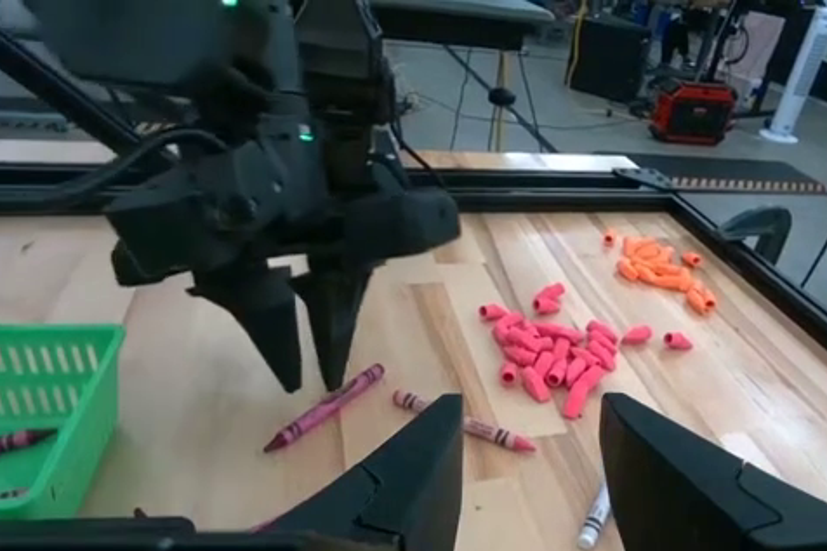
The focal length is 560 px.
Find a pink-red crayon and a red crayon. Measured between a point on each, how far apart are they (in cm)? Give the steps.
Pink-red crayon: pixel (339, 398), depth ≈ 33.7 cm
Red crayon: pixel (405, 398), depth ≈ 34.7 cm
Gap in the image plane ≈ 3.8 cm
Depth gap = 34.7 - 33.7 = 1.0 cm
Straight-line distance = √(gap in the image plane² + depth gap²) = √(3.8² + 1.0²) = 3.9 cm
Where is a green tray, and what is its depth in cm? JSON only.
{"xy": [23, 376], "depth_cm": 28.7}
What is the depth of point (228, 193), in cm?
22.6
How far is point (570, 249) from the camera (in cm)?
54.6
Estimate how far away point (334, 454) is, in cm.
30.9
